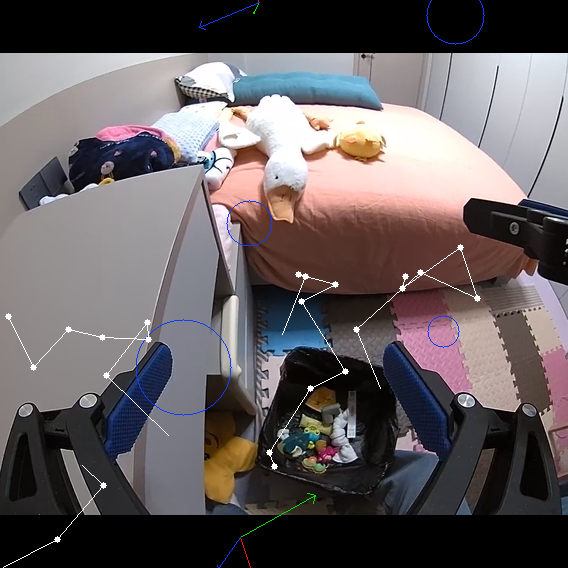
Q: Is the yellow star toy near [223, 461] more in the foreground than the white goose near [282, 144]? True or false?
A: true
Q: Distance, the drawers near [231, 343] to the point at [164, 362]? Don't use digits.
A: forty-two centimetres
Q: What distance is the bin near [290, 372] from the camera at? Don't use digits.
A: seventy-two centimetres
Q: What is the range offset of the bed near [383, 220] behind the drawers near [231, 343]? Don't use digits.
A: twenty-seven centimetres
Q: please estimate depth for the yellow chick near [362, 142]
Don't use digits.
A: eighty-nine centimetres
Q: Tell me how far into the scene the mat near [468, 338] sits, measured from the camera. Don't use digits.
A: ninety-two centimetres
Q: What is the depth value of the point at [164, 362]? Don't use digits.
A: eleven centimetres
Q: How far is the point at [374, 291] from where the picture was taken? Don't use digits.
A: one hundred three centimetres
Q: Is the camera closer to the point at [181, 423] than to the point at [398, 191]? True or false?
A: true
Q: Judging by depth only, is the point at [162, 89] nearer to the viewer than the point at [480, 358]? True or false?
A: false
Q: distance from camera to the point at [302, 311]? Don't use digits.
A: one hundred five centimetres
